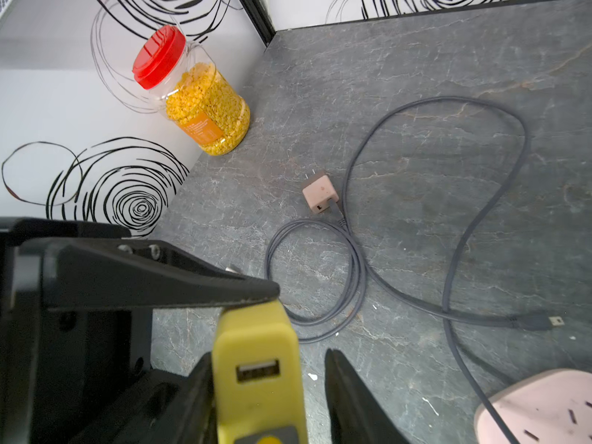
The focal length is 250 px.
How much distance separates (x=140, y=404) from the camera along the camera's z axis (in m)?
0.102

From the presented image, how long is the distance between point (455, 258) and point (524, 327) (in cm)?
7.2

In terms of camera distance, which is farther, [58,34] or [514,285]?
[58,34]

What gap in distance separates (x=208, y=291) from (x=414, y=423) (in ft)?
0.853

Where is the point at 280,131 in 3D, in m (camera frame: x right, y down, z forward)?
(-0.033, -0.163, 0.478)

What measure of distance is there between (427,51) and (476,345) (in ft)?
1.222

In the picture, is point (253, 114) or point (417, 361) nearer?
point (417, 361)

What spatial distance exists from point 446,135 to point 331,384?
0.335 metres

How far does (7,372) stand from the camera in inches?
2.65

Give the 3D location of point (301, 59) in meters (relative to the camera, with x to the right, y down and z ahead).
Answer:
(0.008, -0.323, 0.532)

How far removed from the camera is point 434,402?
0.797 feet

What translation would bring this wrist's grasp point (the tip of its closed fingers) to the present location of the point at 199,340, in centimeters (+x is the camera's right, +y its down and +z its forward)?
(-14.6, 12.7, 28.9)

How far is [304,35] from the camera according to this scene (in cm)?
56.1

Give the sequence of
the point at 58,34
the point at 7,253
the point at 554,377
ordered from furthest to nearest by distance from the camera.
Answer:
the point at 58,34 > the point at 554,377 > the point at 7,253

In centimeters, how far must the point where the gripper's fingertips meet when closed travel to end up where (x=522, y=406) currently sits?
21.6

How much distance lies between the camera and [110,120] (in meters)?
0.485

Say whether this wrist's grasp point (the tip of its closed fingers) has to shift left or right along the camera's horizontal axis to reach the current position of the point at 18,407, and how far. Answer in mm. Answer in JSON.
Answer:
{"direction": "left", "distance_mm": 75}

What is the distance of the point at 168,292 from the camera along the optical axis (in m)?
0.081

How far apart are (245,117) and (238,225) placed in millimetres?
224

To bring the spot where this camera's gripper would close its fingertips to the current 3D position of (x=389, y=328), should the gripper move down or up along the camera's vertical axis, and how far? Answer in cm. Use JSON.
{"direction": "down", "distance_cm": 5.7}

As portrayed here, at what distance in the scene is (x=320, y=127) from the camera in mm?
434

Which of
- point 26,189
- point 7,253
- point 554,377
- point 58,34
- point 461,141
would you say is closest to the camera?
point 7,253

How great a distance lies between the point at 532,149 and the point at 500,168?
32 millimetres

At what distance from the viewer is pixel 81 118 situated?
44.8 centimetres

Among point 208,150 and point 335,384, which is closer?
point 335,384

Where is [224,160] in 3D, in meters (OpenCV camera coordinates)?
(-0.161, -0.127, 0.532)

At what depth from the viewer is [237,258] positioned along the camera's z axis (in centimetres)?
41.2
